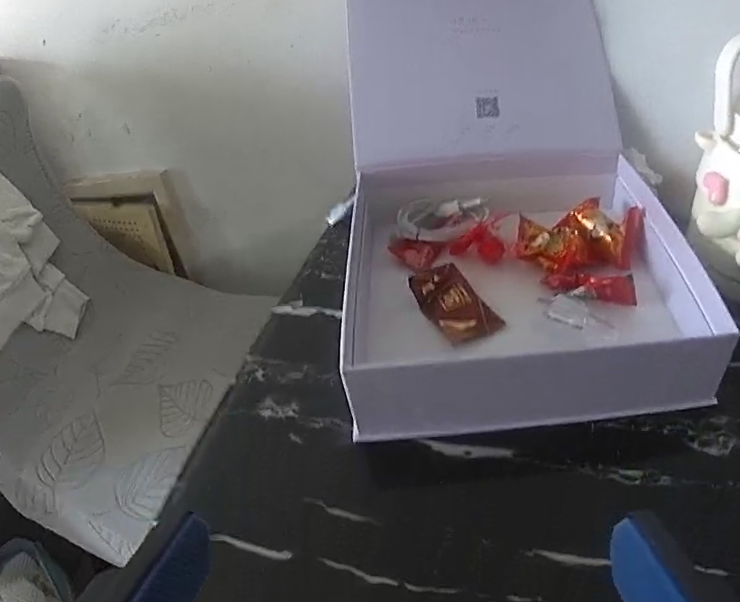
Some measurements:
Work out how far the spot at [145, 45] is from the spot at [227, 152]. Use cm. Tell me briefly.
Somewhere around 22.8 cm.
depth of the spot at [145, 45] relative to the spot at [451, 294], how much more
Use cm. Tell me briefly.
Around 38.3 cm deeper.
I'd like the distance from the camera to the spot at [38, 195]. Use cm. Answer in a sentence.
That's 82.2 cm.
